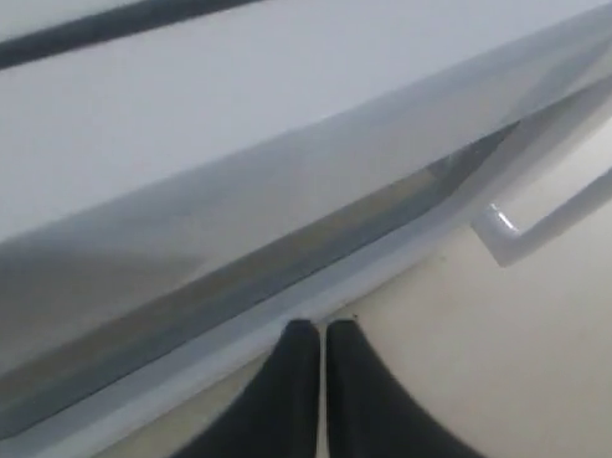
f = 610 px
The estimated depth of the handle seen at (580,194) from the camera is 27.0 centimeters.
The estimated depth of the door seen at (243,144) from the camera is 9.3 centimeters.
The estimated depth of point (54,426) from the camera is 23.5 centimeters.
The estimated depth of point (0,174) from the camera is 8.2 centimeters.
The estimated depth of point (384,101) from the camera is 10.3 centimeters.
